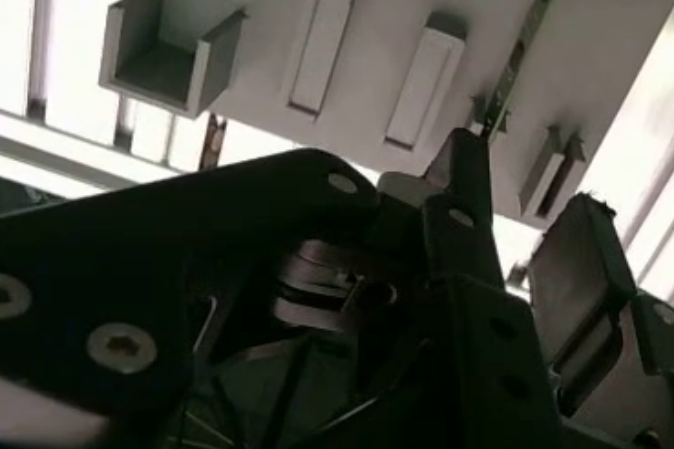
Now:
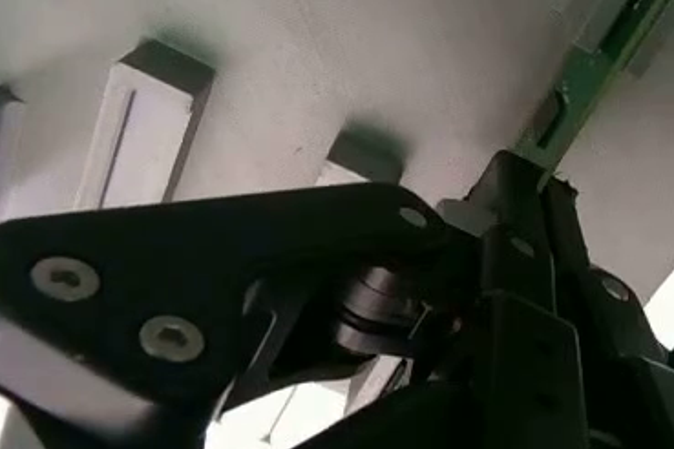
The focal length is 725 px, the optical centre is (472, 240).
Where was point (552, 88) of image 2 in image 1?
out of view
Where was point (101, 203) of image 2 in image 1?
[299, 72]
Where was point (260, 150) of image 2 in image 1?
[385, 31]
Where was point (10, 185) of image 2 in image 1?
[241, 73]
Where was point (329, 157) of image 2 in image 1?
[426, 27]
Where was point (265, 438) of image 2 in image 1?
hidden
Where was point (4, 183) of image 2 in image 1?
[238, 72]
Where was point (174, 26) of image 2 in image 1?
out of view
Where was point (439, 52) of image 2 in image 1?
out of view
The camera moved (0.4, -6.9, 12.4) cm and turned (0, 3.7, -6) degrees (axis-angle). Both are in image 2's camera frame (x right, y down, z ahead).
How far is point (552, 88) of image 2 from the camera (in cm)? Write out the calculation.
Same point in image 1: out of view, so can't triangulate
Depth by eye ≈ 16.0 cm
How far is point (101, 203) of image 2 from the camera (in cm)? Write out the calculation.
Same point in image 1: (299, 72)
Lens distortion: small
Corrected for the turn = (299, 72) rotated by (0, -3.7, 6) degrees = (268, 49)
Disparity in x = 268 − 101 = 167 px
Pixels from centre = 268 − 472 = -204 px
Depth = (focal length × move right − pixels from centre × move ahead) ÷ disparity = (725 × 0.4 − (-204) × 12.4) ÷ 167 = (290 − (-2529.6)) ÷ 167 = 2819.6 ÷ 167 = 16.9 cm
